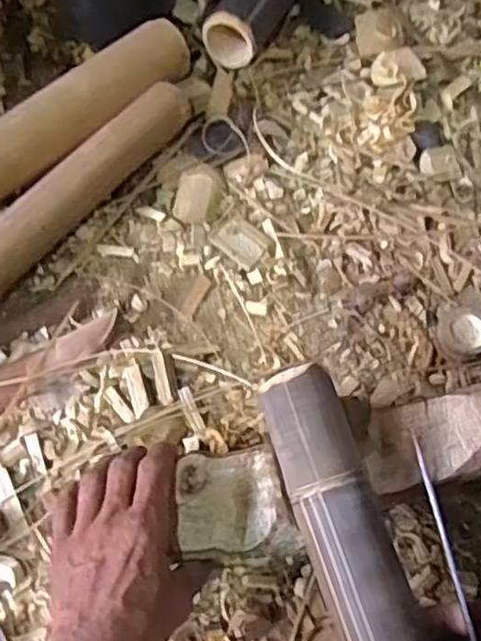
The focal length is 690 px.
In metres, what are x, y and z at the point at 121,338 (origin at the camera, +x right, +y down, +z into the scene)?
(-0.104, 0.017, 0.607)

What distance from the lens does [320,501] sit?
457 mm

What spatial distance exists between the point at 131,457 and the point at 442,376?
29.0 cm

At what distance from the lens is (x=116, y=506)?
0.46 meters

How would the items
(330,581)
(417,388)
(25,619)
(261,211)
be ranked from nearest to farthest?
(330,581) → (25,619) → (417,388) → (261,211)

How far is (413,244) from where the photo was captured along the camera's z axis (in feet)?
2.15

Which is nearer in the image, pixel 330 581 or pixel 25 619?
pixel 330 581

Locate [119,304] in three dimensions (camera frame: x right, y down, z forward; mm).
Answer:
(-108, -14, 621)

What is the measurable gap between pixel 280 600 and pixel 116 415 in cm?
20.1

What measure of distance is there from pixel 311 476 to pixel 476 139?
0.43 m

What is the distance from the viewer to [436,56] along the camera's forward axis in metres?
0.76

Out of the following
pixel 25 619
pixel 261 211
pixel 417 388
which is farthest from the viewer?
pixel 261 211

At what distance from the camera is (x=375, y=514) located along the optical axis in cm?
46.3

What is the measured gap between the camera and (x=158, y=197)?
668 mm

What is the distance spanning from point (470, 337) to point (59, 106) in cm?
41.2

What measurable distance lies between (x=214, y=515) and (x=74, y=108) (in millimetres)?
383

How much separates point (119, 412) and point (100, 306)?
102mm

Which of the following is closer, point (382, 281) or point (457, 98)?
point (382, 281)

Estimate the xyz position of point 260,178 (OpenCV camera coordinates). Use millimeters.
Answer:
(19, -135, 680)

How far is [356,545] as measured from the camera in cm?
44.4

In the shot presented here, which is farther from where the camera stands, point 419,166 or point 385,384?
point 419,166

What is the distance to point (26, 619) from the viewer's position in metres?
0.50

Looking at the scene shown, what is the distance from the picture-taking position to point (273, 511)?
489mm
